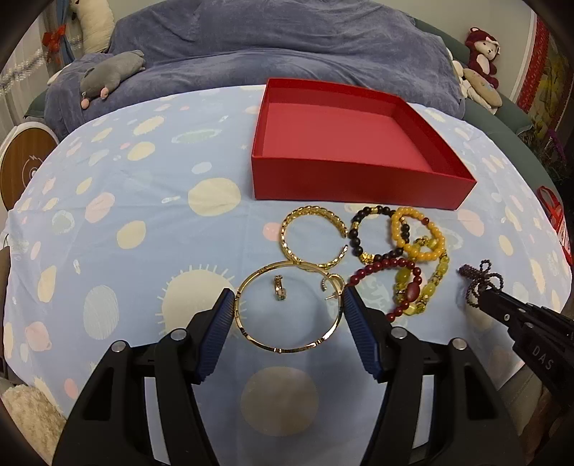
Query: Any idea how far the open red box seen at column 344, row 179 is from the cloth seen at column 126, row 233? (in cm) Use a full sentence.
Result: The vector from the open red box seen at column 344, row 179 to the cloth seen at column 126, row 233 has a length of 21cm.
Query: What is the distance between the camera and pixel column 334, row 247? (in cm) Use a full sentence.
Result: Along the camera's viewing axis, pixel column 334, row 247 is 18cm out.
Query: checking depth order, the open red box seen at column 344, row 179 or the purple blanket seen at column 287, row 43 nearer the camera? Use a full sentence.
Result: Checking the open red box seen at column 344, row 179 against the purple blanket seen at column 287, row 43, the one with less depth is the open red box.
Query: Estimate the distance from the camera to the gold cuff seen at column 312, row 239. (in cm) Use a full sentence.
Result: The camera's distance to the gold cuff seen at column 312, row 239 comes out to 18cm.
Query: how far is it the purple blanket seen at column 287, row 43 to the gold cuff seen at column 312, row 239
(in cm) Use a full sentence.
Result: distance from the purple blanket seen at column 287, row 43 to the gold cuff seen at column 312, row 239 is roughly 122cm
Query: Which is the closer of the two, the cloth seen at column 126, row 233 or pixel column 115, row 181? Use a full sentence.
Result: Of the two, the cloth seen at column 126, row 233 and pixel column 115, row 181, the one nearest the camera is the cloth seen at column 126, row 233.
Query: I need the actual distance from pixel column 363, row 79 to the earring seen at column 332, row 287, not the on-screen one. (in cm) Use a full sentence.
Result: Measured in 3D, the distance from pixel column 363, row 79 to the earring seen at column 332, row 287 is 96cm.
